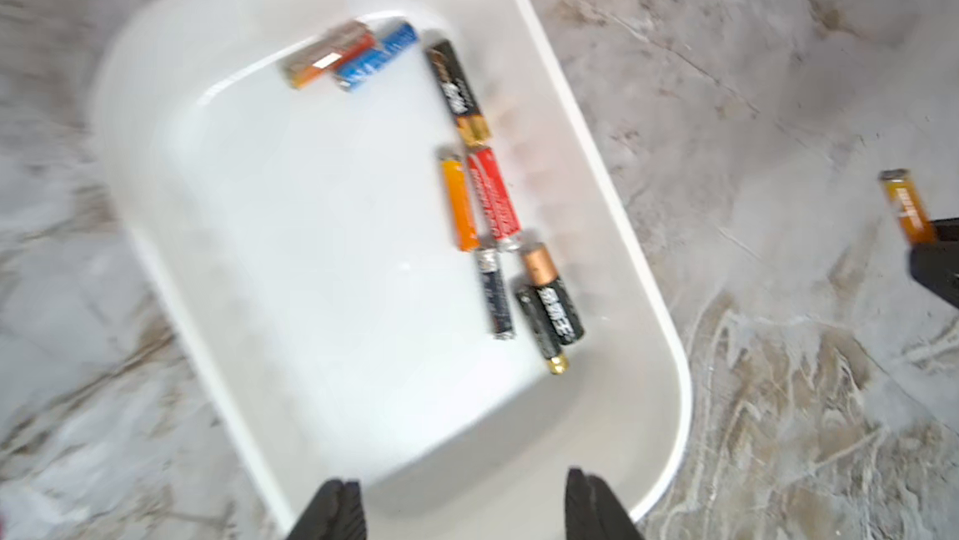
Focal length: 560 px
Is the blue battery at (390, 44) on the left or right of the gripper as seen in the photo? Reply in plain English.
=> Left, as far as I can tell.
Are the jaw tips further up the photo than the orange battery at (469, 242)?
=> No.
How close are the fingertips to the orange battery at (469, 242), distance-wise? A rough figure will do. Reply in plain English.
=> 0.18 metres away.
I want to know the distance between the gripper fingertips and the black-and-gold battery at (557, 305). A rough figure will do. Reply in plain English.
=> My estimate: 0.19 metres.
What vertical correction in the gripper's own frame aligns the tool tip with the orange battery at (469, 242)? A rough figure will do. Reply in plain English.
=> The gripper should go 0.06 metres down.
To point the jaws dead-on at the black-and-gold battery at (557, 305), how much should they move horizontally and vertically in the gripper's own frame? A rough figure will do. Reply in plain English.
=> Move 0.04 metres right and 0.09 metres down.
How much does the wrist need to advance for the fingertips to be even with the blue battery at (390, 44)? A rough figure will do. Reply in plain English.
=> 0.20 metres forward.
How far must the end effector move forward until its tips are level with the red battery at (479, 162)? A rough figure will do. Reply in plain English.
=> The red battery at (479, 162) is 0.19 metres ahead.
